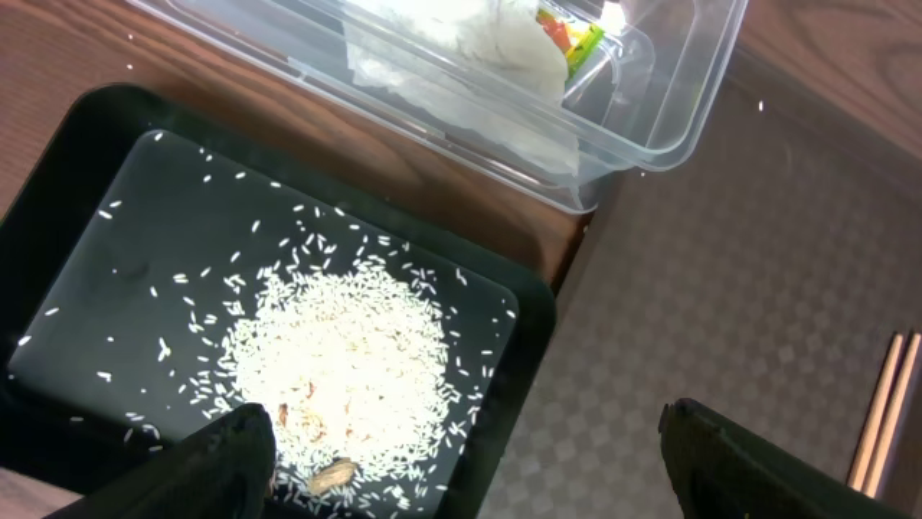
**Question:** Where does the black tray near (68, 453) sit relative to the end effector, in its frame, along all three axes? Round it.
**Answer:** 21 centimetres to the left, 13 centimetres down and 10 centimetres forward

